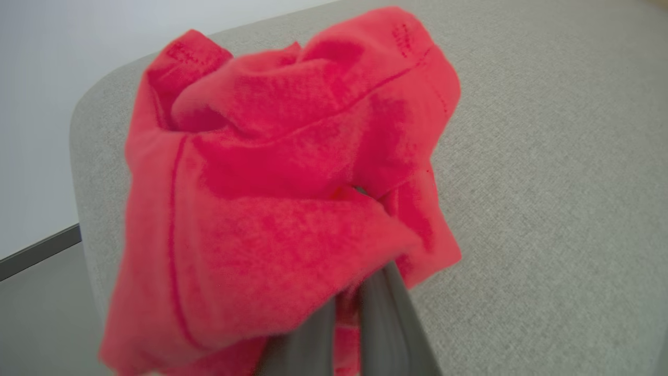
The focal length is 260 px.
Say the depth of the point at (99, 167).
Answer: 130mm
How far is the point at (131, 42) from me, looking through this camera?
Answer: 168mm
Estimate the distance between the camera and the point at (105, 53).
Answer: 168mm
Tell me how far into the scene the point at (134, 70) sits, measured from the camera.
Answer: 153mm
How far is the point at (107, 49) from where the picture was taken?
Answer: 170mm
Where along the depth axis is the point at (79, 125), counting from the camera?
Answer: 148mm
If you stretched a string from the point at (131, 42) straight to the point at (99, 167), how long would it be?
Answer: 96mm
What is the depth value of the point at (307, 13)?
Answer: 167mm
